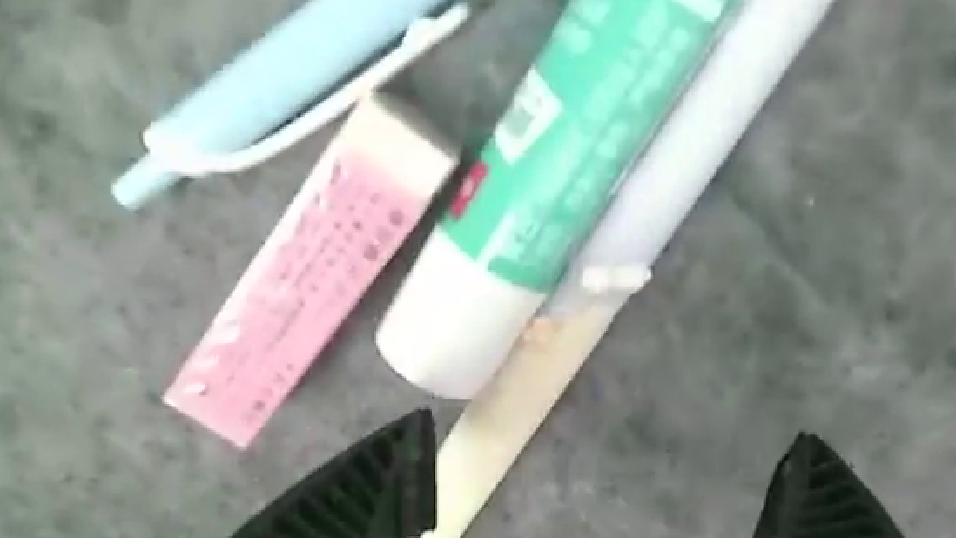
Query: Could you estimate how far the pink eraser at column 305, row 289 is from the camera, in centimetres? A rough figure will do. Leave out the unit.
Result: 12
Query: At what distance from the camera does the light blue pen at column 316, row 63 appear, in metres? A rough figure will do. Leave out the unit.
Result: 0.12
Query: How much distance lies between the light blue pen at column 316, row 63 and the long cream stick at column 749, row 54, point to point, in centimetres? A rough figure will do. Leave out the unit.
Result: 6
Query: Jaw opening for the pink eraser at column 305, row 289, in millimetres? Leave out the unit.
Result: 16
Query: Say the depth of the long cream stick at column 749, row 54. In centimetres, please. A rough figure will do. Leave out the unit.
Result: 11
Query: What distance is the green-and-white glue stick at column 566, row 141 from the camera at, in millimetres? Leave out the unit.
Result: 110
